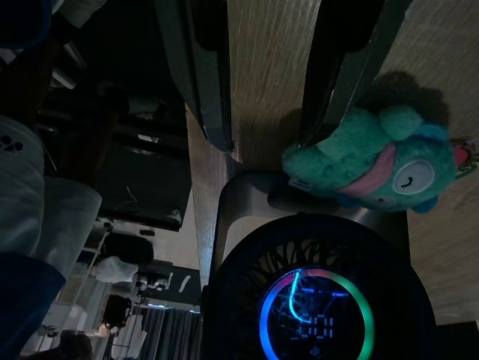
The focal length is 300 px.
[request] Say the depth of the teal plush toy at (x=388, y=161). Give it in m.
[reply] 0.18 m
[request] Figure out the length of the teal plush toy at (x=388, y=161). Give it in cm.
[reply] 10 cm
